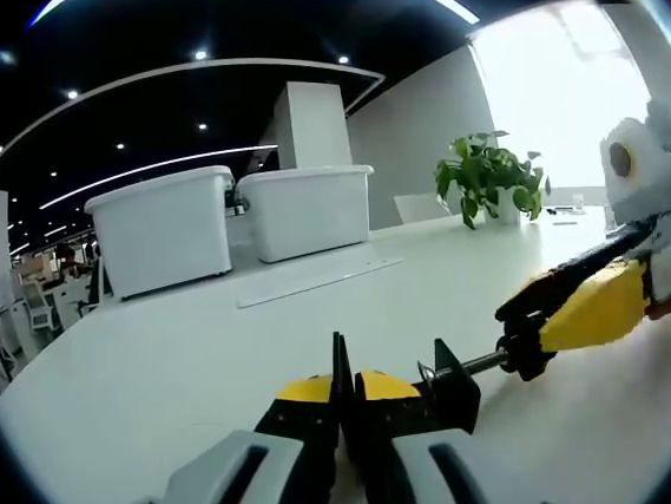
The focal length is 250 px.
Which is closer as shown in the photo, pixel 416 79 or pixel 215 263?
pixel 215 263

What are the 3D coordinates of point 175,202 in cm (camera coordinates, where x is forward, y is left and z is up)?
(50.3, 39.2, 12.0)

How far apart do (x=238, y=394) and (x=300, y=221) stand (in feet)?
1.85

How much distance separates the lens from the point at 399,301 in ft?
0.89

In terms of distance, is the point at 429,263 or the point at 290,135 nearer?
the point at 429,263

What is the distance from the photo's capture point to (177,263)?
0.54 metres

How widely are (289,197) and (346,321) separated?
47.3 centimetres

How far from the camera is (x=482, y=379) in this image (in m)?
0.12

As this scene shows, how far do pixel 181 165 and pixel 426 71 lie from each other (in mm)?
4833

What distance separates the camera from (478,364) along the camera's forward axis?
0.309 ft

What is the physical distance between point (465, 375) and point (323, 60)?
3.42m

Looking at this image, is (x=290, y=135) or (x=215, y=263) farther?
(x=290, y=135)

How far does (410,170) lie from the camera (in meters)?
3.15

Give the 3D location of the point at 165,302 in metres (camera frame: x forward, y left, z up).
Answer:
(0.421, 0.356, -0.104)

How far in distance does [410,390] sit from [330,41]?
3.26m

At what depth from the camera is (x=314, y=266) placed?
1.818 ft

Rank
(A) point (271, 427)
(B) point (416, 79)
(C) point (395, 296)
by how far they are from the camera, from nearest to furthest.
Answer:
(A) point (271, 427) → (C) point (395, 296) → (B) point (416, 79)

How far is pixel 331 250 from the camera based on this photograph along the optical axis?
0.73 m

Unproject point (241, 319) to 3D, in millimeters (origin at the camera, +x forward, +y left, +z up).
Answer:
(290, 120, -85)

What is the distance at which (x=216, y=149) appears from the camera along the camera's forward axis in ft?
14.28

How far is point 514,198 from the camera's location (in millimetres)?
586

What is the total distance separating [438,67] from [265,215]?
9.989 feet

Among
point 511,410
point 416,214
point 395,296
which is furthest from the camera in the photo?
point 416,214
